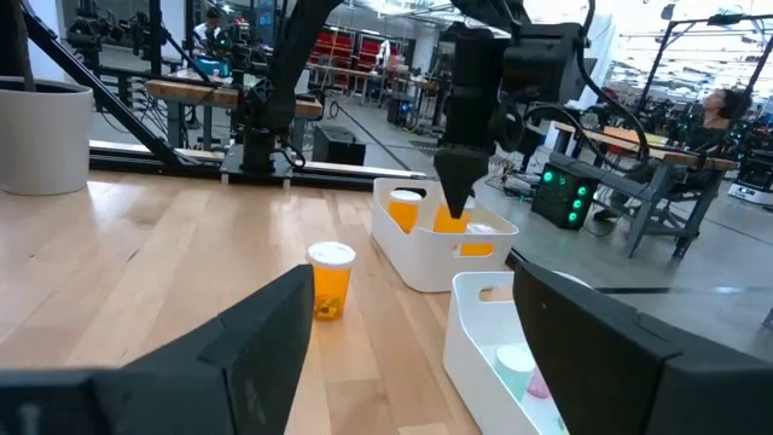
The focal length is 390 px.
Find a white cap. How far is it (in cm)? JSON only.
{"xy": [329, 254], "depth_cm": 37.2}
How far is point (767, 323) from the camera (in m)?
2.250
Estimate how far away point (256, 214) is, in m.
0.580
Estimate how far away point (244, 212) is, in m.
0.581
